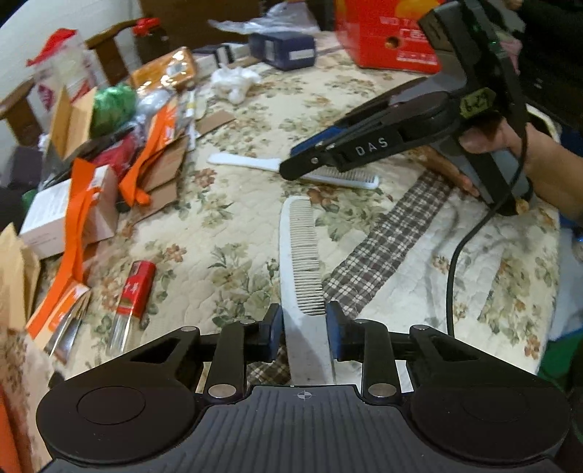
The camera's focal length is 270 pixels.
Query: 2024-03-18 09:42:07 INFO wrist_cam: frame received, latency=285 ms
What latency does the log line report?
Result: 285 ms
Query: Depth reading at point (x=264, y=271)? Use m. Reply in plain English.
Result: 0.189 m, roughly.
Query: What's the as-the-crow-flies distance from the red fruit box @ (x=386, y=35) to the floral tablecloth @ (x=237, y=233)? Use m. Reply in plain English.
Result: 0.391 m or so.
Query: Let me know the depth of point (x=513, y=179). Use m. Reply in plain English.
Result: It's roughly 0.161 m from the lens.
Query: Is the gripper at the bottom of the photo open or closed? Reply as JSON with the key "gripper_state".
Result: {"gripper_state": "open"}
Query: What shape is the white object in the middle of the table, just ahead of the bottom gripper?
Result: It is a long, narrow strip with a rounded far end.
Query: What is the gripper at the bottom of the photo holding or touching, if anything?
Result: It doesn't appear to be gripping anything, though a long white object lies between its fingers.
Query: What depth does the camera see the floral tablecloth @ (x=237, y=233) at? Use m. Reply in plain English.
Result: 0.210 m from the camera.
